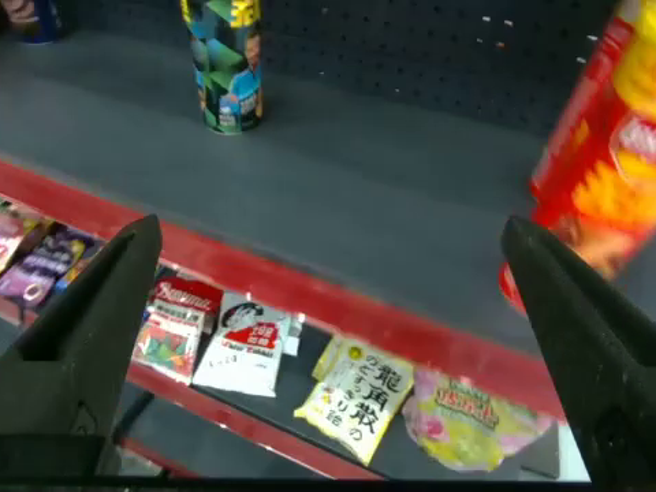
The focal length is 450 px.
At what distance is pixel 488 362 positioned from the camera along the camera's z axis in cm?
33.2

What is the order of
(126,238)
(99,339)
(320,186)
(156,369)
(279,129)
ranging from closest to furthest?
1. (99,339)
2. (126,238)
3. (320,186)
4. (279,129)
5. (156,369)

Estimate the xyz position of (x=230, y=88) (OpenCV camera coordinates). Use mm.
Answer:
(-96, -156, 436)

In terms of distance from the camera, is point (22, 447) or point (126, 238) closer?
point (22, 447)

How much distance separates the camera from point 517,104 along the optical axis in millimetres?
512

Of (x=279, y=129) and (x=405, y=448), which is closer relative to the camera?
(x=279, y=129)

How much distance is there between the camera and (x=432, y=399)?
62.6cm

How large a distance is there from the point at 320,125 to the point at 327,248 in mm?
189

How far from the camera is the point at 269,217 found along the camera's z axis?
1.305 ft

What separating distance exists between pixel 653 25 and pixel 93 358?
0.861ft

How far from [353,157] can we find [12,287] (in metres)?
0.726

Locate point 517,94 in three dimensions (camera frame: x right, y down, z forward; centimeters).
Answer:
(20.6, -16.5, 50.6)

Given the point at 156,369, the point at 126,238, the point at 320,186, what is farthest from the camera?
the point at 156,369

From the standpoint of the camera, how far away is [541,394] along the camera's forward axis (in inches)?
12.96

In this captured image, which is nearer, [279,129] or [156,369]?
[279,129]

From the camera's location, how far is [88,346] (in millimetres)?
81

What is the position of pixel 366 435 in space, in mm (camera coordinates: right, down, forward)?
(58, 284, 679)

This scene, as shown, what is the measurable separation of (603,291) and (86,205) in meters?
0.417

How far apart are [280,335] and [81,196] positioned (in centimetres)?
42.7

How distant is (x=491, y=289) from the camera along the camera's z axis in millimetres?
363

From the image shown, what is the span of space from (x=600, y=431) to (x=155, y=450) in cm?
114.1

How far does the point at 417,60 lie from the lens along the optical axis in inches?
20.46

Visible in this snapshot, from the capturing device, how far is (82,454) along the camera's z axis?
6.2 cm
